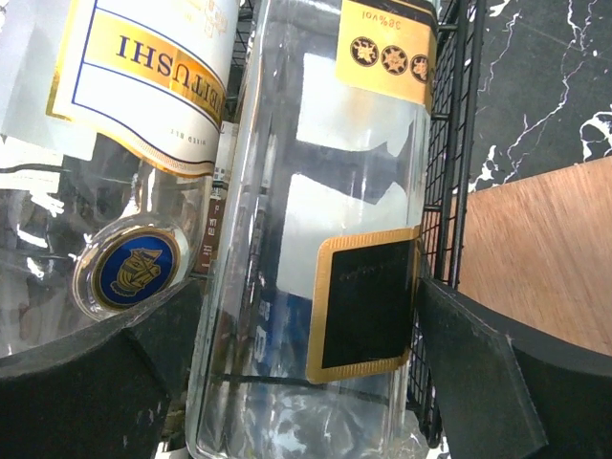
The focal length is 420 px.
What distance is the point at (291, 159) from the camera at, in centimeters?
12.3 centimeters
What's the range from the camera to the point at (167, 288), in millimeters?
132 millimeters
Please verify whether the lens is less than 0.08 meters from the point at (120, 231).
nope
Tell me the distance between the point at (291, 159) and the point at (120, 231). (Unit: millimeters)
56 millimeters
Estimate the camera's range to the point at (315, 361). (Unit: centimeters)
11.8 centimeters
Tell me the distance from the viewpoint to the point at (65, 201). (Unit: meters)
0.121 meters
